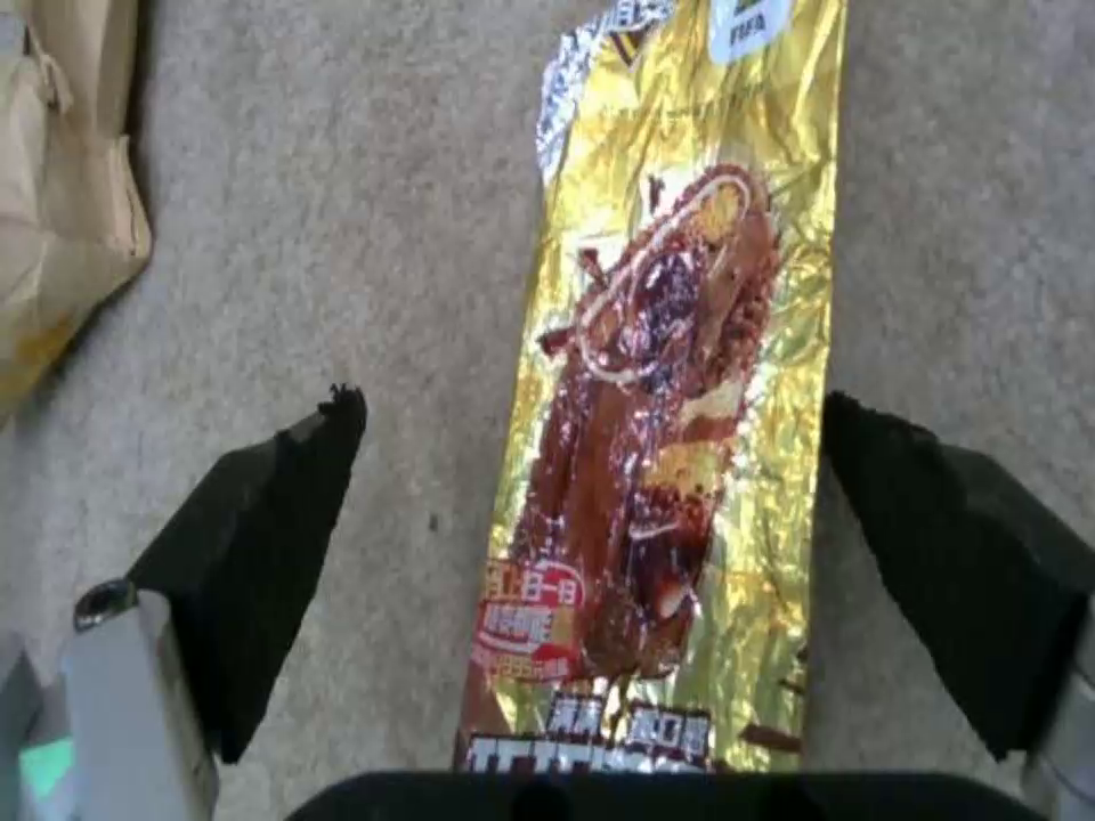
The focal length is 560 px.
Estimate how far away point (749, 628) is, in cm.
10.5
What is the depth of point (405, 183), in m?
0.165
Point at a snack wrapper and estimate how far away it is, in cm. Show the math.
Location: (640, 640)
Endpoints: (518, 376), (821, 396)
Apparent size = √((821 - 518)² + (396 - 376)²) = 304 px
Physical size ≈ 6.4 cm
Depth = focal length · physical size / apparent size = 560 · 6.4 / 304 = 11.8 cm
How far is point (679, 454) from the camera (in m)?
0.114
